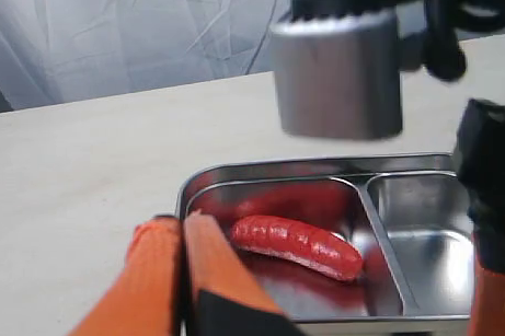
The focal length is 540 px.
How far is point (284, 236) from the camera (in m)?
0.390
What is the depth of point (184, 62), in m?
0.798
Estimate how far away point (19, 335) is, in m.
0.369
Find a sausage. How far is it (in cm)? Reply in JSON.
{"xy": [290, 240], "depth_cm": 38.7}
